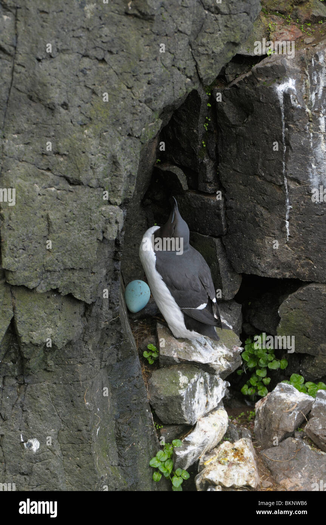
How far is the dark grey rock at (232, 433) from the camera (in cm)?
557.8
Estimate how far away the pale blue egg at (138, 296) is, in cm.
536.7
